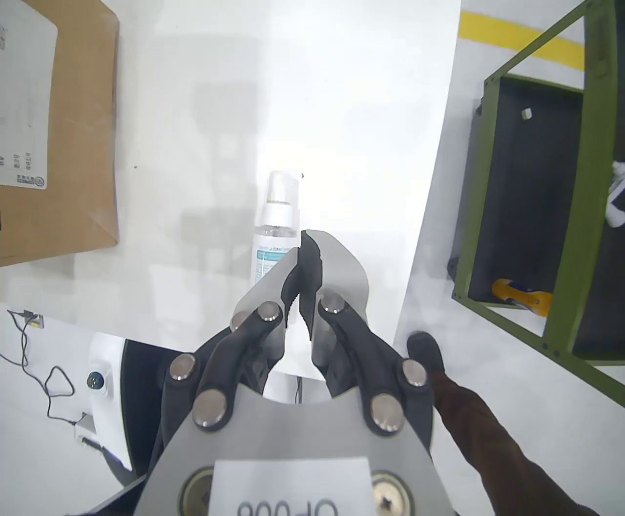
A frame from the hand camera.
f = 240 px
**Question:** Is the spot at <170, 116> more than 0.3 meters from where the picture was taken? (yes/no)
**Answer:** no

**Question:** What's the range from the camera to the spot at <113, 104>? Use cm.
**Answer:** 22.5 centimeters or so.

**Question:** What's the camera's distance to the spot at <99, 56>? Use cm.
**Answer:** Its depth is about 19.6 centimeters.

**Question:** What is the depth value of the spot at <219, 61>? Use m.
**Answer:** About 0.210 meters.

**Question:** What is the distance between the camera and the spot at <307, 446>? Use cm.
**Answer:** 5.4 centimeters from the camera.

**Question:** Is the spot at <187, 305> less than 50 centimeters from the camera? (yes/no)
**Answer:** yes

